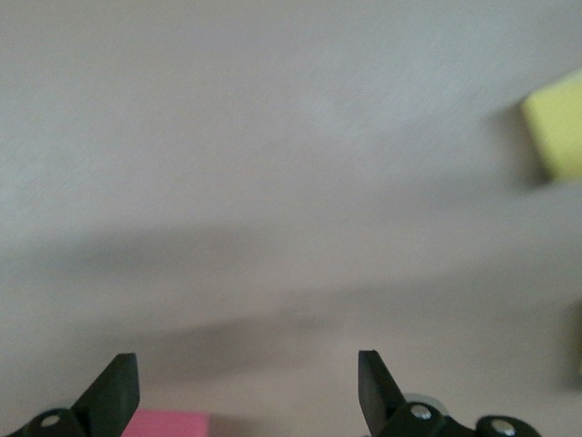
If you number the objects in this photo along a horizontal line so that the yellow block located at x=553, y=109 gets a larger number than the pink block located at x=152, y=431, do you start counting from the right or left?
Left
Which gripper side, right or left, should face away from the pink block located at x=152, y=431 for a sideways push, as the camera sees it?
Right
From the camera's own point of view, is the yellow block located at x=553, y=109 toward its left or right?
Right
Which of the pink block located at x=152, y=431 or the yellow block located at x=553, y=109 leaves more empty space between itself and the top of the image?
The pink block
